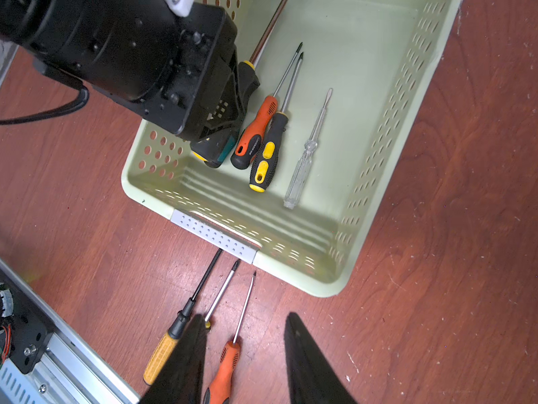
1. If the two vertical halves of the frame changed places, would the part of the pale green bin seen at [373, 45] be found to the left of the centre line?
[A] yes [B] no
[A]
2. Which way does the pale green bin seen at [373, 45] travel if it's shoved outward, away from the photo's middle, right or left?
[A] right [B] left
[A]
